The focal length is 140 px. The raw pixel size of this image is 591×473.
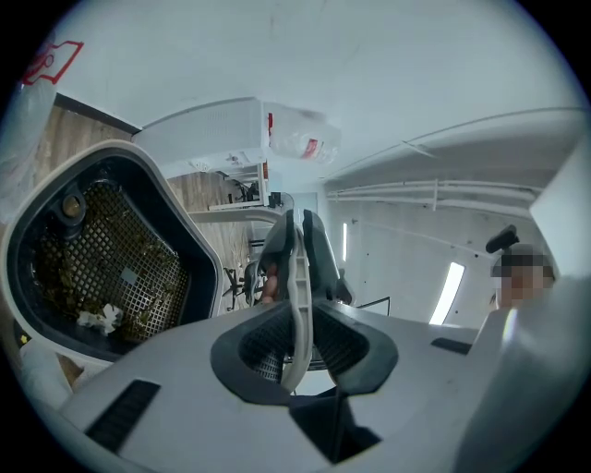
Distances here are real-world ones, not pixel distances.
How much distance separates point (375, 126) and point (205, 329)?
130.0 centimetres

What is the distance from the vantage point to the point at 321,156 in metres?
0.80

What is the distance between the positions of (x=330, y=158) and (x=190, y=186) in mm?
1334

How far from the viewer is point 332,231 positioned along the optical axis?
13.909 feet

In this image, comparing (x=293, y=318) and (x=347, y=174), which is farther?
(x=347, y=174)

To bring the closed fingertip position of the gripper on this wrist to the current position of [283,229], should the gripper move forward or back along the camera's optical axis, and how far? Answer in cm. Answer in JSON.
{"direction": "forward", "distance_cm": 2.3}

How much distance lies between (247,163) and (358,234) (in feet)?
13.28

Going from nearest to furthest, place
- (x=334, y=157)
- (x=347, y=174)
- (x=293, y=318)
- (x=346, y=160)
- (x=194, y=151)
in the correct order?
(x=293, y=318)
(x=194, y=151)
(x=334, y=157)
(x=346, y=160)
(x=347, y=174)

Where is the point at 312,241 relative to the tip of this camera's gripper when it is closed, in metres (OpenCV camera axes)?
(0.007, -0.047, 0.022)

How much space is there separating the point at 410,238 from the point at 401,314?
189.8cm

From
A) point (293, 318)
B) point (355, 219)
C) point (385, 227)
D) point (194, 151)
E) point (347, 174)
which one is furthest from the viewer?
point (355, 219)

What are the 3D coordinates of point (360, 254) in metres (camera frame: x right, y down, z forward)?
(2.074, 0.625, 4.267)

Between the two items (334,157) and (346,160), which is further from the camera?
(346,160)

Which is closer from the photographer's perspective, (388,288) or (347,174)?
(347,174)

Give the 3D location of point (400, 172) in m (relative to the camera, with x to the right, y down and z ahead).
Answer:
(1.696, -1.033, 1.861)

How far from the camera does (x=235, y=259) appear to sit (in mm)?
2444

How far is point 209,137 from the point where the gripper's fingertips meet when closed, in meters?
0.79

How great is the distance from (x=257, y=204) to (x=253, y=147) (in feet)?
3.78

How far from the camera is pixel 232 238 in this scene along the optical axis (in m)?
2.40

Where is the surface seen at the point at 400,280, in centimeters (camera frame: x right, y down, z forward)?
(250.8, 109.4, 283.8)

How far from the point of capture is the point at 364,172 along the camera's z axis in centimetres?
238.0

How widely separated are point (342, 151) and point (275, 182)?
37.95 inches

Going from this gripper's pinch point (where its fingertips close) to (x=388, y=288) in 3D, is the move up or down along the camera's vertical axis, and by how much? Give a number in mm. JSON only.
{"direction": "down", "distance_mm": 1376}

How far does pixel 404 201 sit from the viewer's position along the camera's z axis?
170.4 centimetres

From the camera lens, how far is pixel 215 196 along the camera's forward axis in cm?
176.1

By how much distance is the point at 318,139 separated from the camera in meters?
0.70

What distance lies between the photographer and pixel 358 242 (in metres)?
4.18
